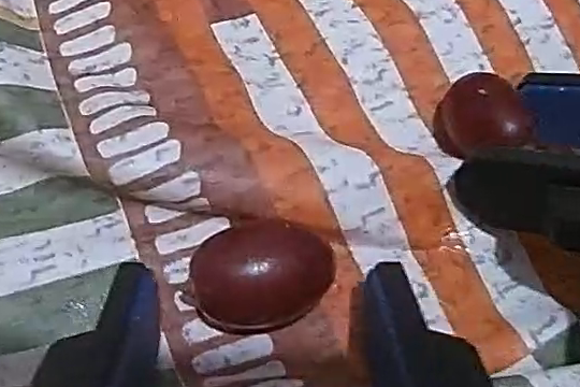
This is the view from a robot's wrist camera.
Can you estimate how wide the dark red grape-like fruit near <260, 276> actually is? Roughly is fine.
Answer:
3 cm.
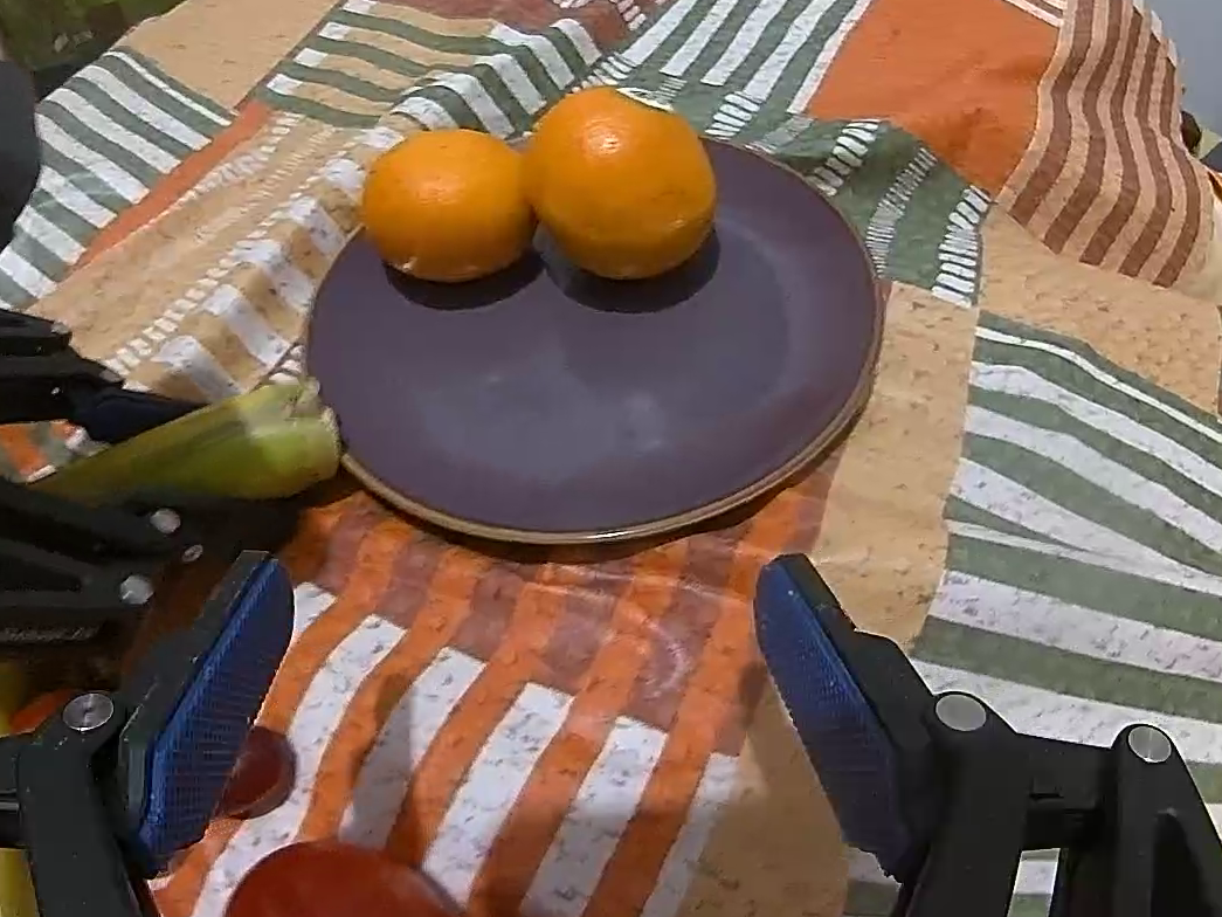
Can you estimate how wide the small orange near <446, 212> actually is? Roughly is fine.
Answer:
6 cm.
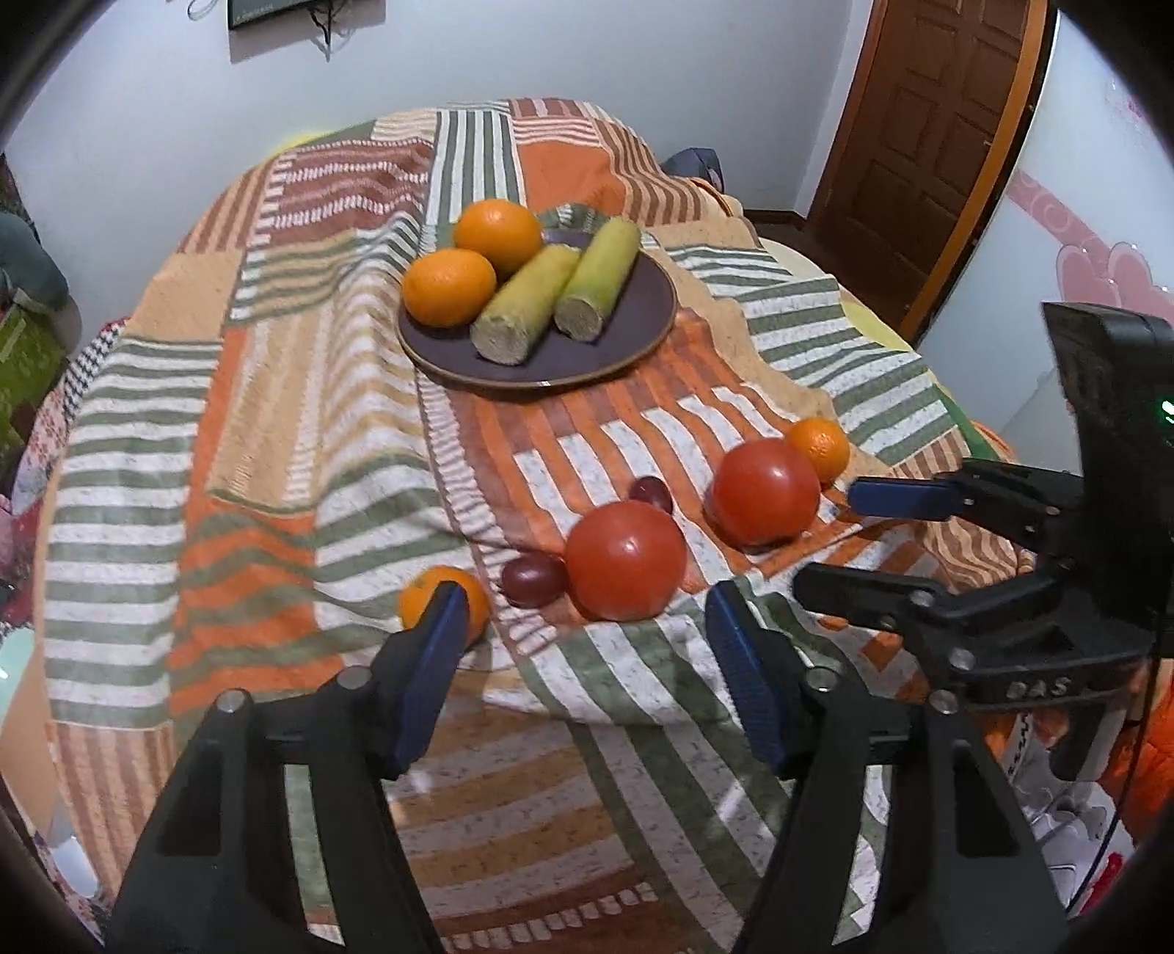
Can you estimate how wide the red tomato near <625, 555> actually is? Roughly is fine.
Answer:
4 cm.
